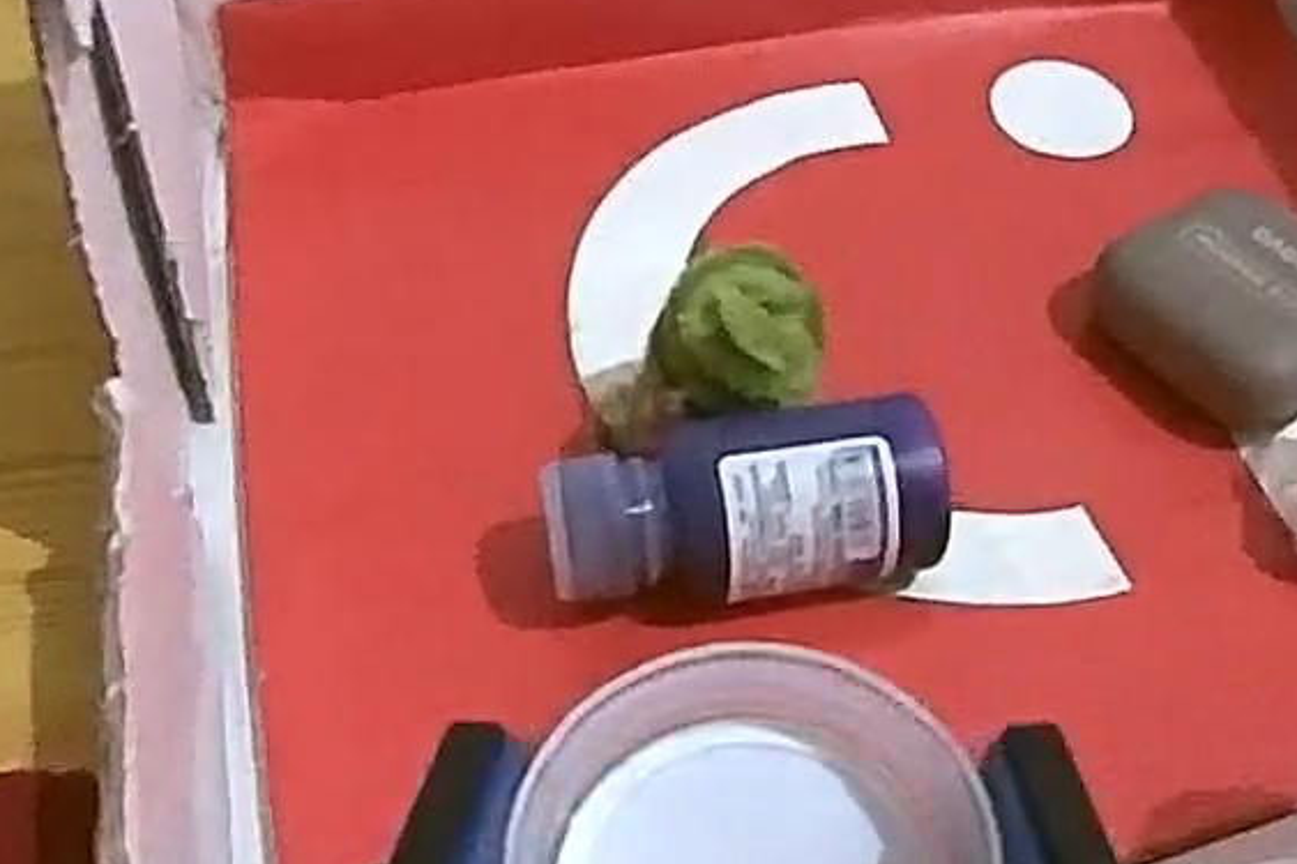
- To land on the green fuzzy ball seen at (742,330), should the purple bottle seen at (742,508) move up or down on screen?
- Up.
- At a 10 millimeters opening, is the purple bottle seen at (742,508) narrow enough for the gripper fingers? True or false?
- False.
